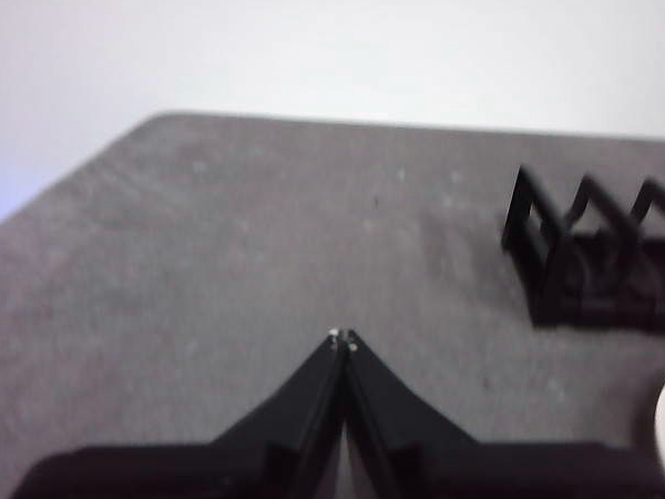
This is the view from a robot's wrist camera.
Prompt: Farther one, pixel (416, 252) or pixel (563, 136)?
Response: pixel (563, 136)

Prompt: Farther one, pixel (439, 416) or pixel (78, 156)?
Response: pixel (78, 156)

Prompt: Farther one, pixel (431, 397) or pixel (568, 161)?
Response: pixel (568, 161)

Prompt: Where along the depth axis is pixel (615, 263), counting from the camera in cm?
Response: 35.3

